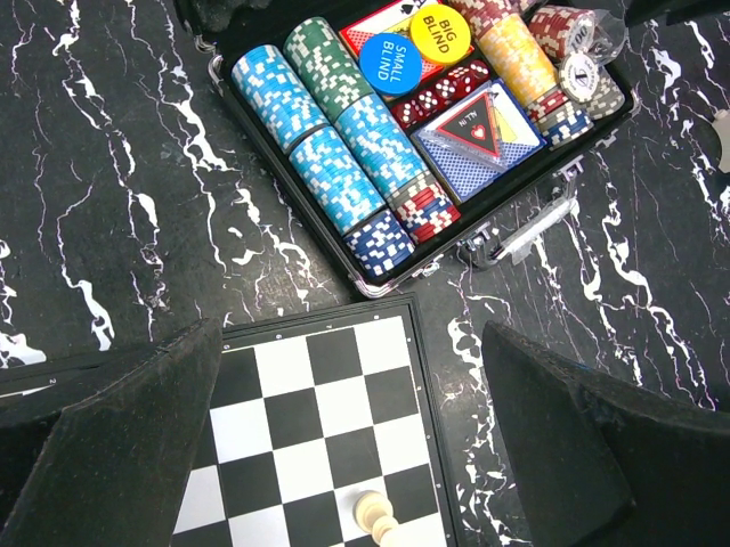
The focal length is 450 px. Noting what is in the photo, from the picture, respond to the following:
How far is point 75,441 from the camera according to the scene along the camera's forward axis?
0.073 meters

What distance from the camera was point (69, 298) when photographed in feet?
1.004

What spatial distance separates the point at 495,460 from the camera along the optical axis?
350 millimetres

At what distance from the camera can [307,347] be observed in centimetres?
31.2

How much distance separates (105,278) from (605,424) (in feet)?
1.060

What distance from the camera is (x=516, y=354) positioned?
0.388ft

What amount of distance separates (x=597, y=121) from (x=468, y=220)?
0.148 meters

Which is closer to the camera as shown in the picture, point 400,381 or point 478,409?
point 400,381

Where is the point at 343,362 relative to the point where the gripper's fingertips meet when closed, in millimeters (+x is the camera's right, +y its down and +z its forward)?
(-7, 42, 166)

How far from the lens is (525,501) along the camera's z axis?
0.367ft

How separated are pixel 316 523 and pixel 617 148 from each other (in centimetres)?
40.8

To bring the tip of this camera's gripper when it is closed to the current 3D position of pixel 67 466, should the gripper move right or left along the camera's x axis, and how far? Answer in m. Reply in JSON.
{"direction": "left", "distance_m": 0.045}

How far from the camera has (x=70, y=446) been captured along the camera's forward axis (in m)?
0.072

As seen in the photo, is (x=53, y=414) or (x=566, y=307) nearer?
(x=53, y=414)

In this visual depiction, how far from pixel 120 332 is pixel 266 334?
103mm

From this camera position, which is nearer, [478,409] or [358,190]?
[358,190]

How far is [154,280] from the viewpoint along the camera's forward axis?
0.318 meters

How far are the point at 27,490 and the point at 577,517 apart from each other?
0.094 m

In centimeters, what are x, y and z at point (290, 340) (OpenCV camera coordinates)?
(-4.6, 4.4, 31.0)

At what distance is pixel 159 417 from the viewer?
0.104 meters

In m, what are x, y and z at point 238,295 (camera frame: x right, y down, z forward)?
(-0.086, 0.014, 0.328)

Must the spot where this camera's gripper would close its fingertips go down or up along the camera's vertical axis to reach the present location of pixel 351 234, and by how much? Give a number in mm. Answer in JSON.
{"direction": "up", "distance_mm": 48}

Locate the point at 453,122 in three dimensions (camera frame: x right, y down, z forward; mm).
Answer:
(72, -116, 333)

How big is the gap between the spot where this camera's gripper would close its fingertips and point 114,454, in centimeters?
8.0

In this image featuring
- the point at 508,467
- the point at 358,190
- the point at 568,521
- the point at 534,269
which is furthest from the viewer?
the point at 534,269

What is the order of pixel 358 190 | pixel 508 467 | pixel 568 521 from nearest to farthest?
pixel 568 521, pixel 358 190, pixel 508 467
